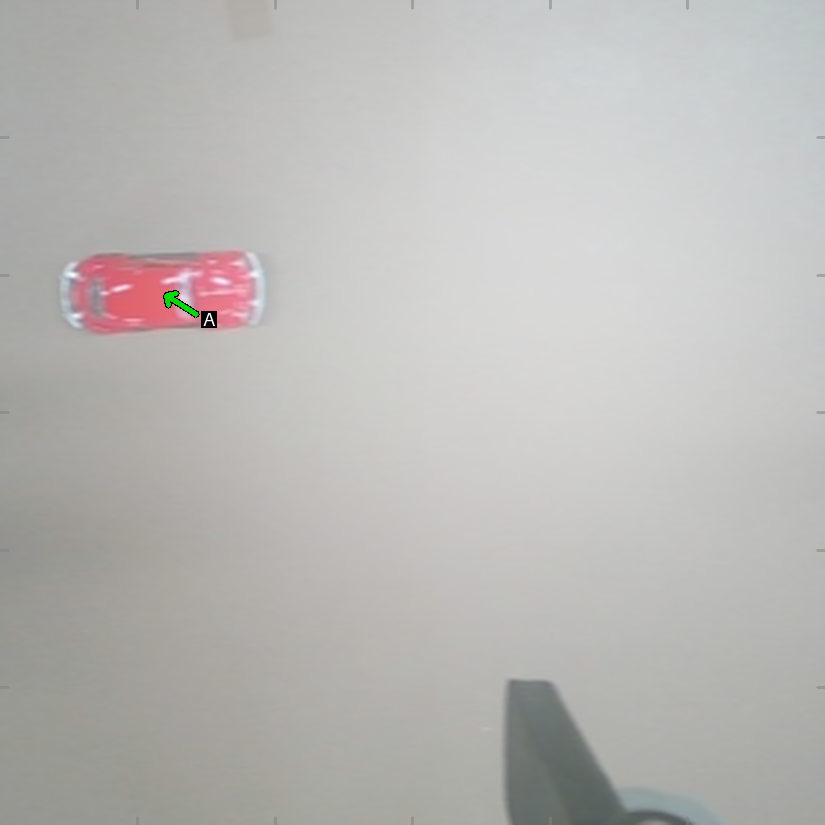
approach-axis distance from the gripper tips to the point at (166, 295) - 38.0 centimeters.
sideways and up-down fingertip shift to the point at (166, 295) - 6.2 centimeters to the left, then 5.8 centimeters up.
